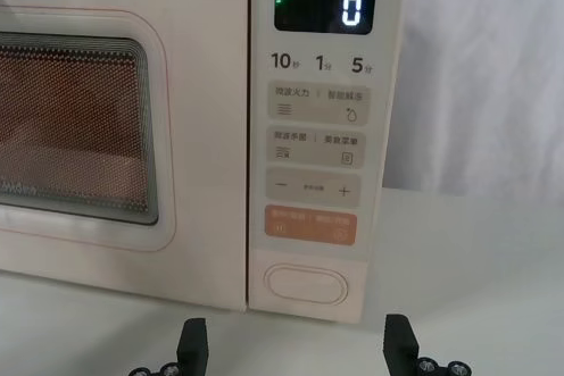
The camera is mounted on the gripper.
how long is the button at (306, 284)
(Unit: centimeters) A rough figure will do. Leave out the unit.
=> 6
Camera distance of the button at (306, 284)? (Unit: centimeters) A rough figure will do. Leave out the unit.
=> 30
